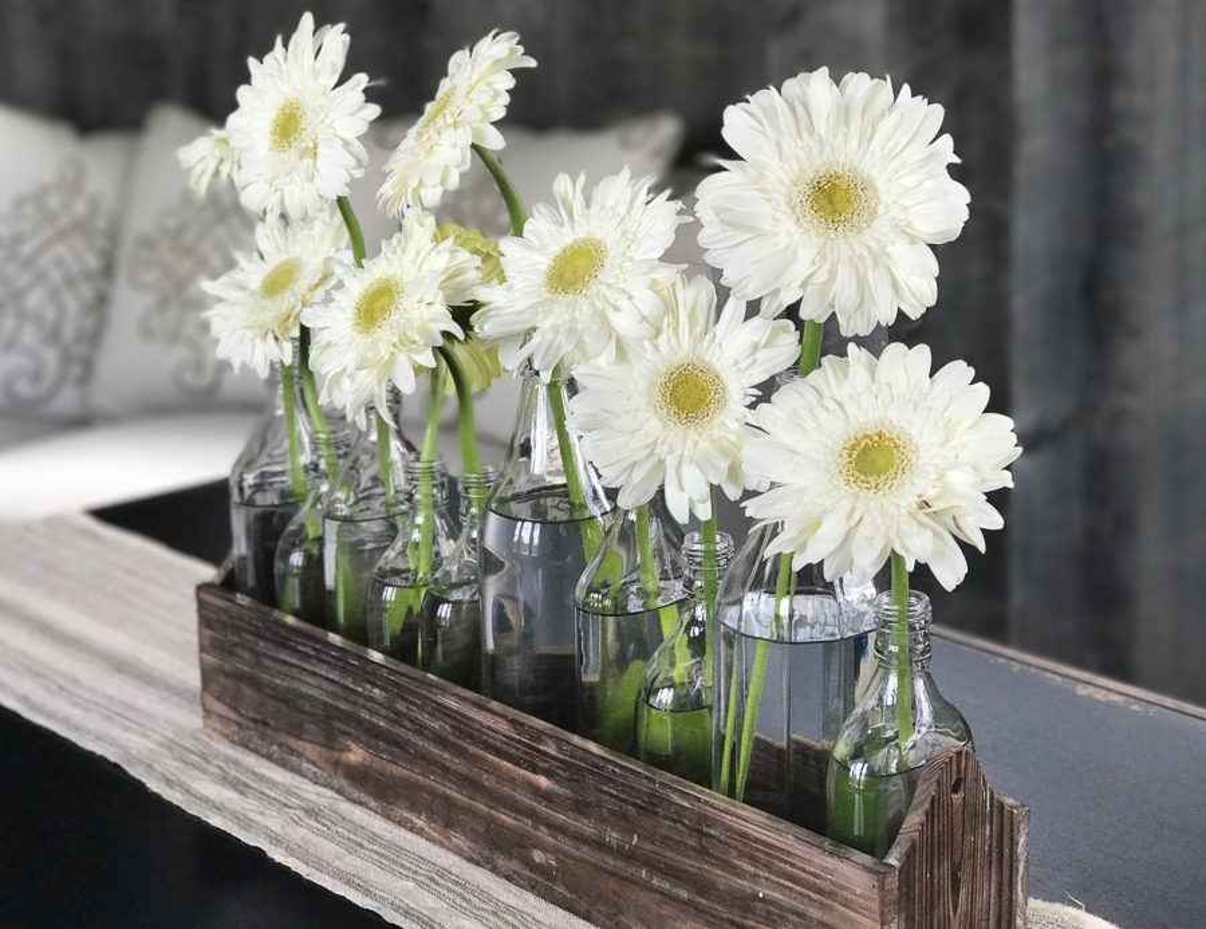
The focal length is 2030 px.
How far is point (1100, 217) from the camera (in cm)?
206.1
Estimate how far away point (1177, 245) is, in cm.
201.8
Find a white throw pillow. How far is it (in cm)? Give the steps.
Position in the image: (172, 286)
Edge pixels: (166, 409), (177, 106)
Size in the image = sqrt((177 - 166)**2 + (409 - 106)**2) = 303 px
Real size ~ 36.8 cm
Distance from the camera = focal length * real size / size in the image = 2030 * 36.8 / 303 = 246.5 cm
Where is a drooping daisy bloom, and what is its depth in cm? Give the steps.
Position in the image: (834, 200)
Edge pixels: (702, 221), (960, 184)
Size in the image = sqrt((960 - 702)**2 + (221 - 184)**2) = 261 px
Real size ~ 10.4 cm
Distance from the camera = focal length * real size / size in the image = 2030 * 10.4 / 261 = 80.9 cm
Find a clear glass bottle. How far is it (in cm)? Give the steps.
Position in the image: (536, 558)
Edge pixels: (528, 711), (552, 378)
Size in the image = sqrt((552 - 528)**2 + (711 - 378)**2) = 334 px
Real size ~ 16.0 cm
Distance from the camera = focal length * real size / size in the image = 2030 * 16.0 / 334 = 97.2 cm
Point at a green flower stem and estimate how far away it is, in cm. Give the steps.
Position in the image: (903, 656)
Edge pixels: (898, 554), (906, 768)
Size in the image = sqrt((906 - 898)**2 + (768 - 554)**2) = 214 px
Real size ~ 8.9 cm
Distance from the camera = focal length * real size / size in the image = 2030 * 8.9 / 214 = 84.4 cm
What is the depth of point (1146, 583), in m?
2.16
